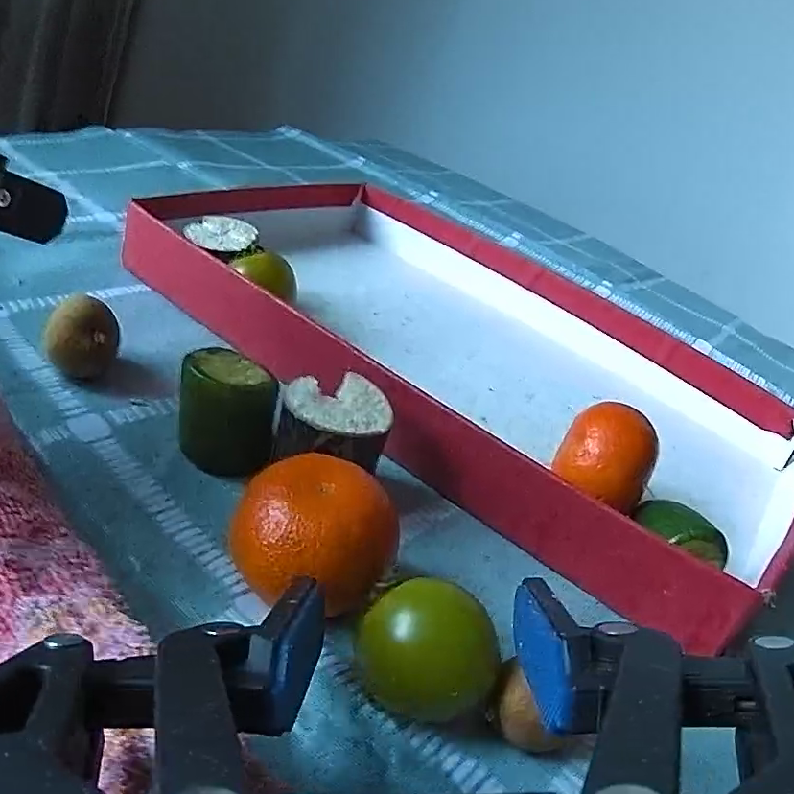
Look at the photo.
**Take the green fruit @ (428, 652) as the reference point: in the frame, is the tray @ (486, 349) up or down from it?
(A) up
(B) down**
(A)

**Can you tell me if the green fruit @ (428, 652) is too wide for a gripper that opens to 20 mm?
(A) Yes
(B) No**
(A)

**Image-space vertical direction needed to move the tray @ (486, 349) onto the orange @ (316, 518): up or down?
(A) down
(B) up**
(A)

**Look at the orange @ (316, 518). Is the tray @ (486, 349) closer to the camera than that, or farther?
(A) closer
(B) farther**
(B)

